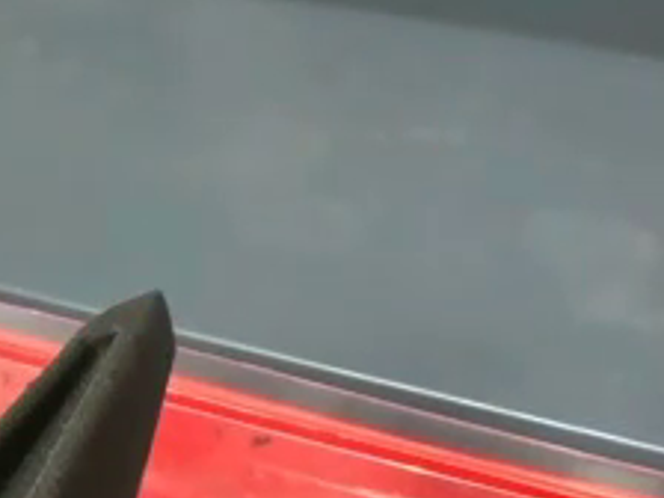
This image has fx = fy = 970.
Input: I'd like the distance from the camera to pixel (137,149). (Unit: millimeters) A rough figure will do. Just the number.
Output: 246
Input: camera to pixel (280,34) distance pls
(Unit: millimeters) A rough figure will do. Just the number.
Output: 273
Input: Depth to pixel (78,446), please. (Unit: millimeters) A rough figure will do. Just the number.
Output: 96
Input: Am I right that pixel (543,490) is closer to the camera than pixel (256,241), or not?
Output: yep
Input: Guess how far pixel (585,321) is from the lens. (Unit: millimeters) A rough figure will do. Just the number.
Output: 194
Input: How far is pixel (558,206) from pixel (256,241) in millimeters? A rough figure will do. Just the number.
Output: 68
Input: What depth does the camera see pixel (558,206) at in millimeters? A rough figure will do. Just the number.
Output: 217
